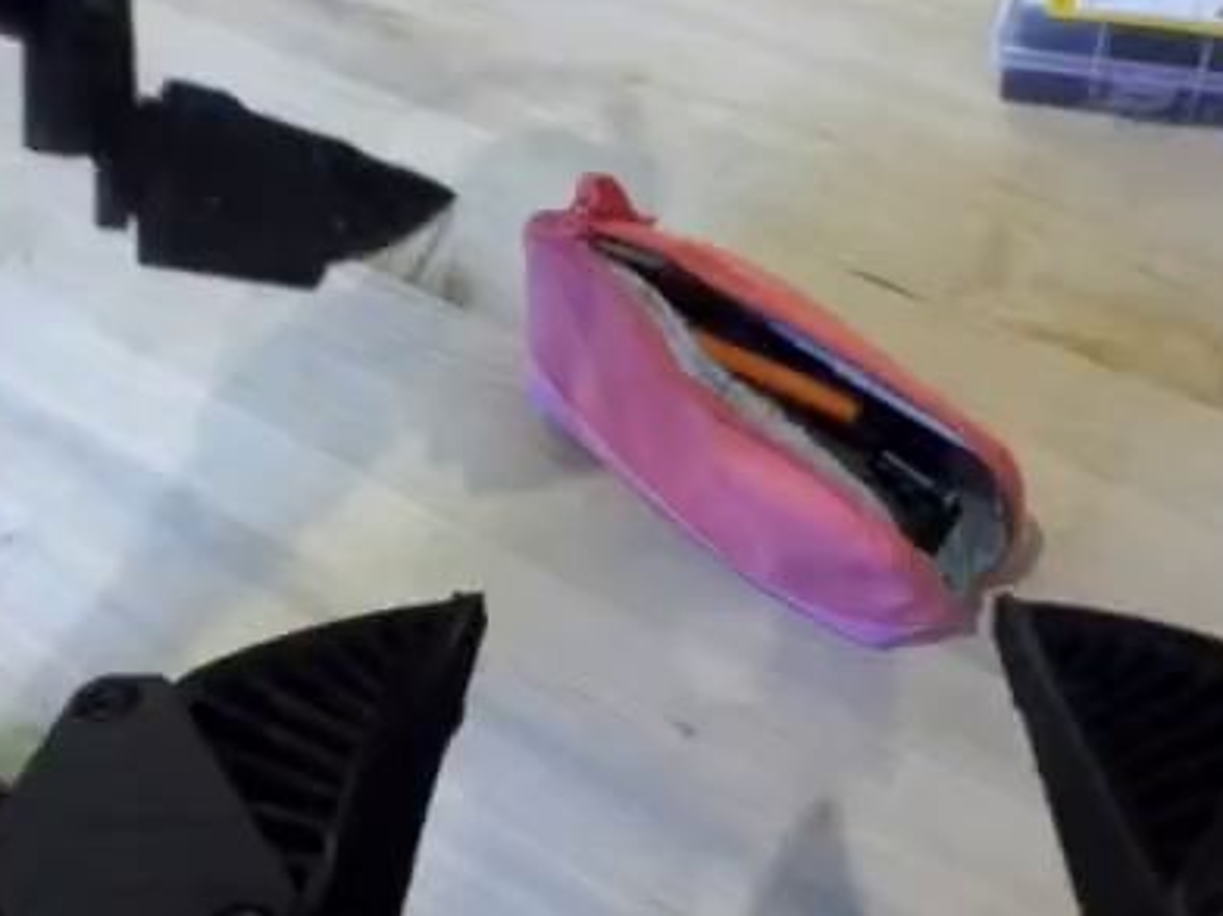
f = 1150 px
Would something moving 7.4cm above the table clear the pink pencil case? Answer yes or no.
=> no
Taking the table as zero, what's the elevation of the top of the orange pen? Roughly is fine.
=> 8cm
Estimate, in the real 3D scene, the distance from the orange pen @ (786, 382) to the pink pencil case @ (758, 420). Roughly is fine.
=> 2cm
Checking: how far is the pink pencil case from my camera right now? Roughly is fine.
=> 41cm
